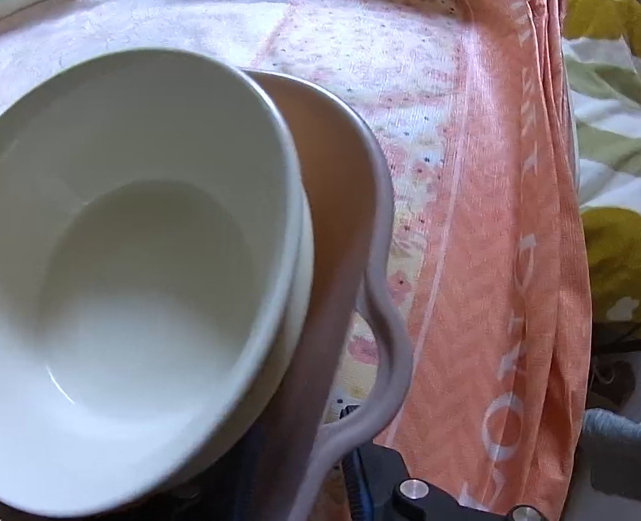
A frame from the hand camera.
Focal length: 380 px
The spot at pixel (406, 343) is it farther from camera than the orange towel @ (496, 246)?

No

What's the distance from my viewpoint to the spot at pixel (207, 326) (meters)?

Approximately 0.094 meters

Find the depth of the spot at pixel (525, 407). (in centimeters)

Approximately 10.3 centimeters

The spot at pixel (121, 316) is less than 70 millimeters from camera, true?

No

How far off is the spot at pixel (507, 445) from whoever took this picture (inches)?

Approximately 4.3 inches

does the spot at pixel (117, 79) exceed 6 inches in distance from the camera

No

